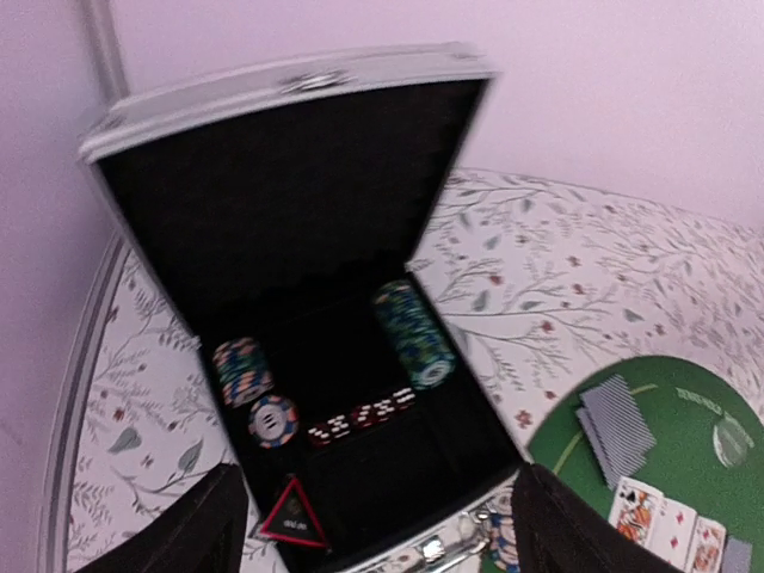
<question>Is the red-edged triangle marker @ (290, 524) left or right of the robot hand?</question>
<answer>Left.</answer>
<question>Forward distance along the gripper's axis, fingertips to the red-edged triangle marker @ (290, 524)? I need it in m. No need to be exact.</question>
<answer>Approx. 0.08 meters.</answer>
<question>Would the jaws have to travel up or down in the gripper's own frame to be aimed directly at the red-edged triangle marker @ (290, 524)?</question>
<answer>Down.</answer>
